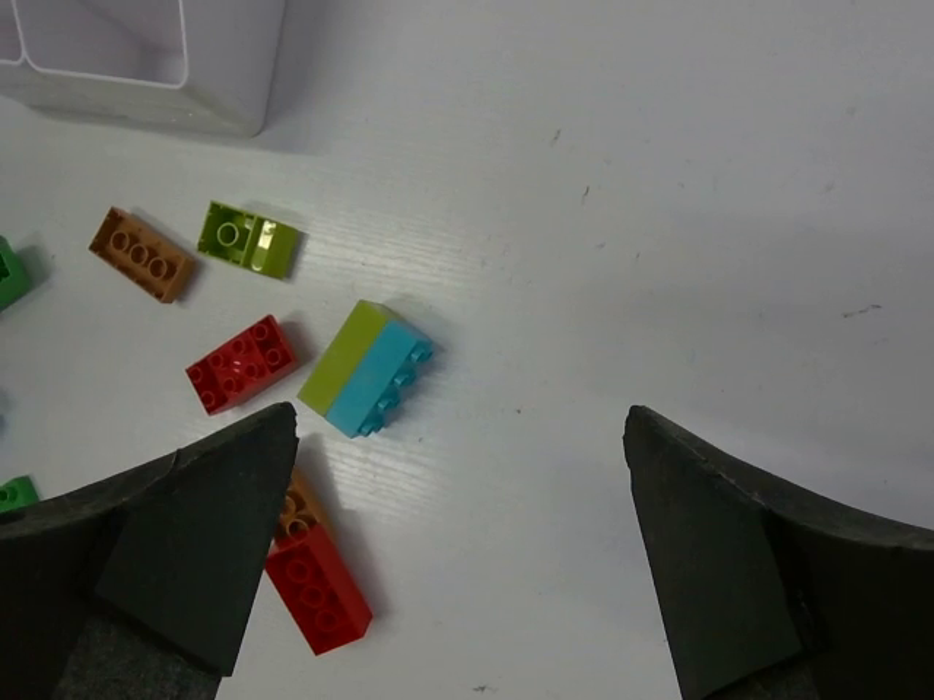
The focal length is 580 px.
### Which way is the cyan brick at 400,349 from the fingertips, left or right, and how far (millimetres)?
36 millimetres left

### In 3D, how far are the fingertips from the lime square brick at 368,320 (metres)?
0.164 metres

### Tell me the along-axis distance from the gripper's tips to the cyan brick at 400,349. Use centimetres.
10.8 centimetres

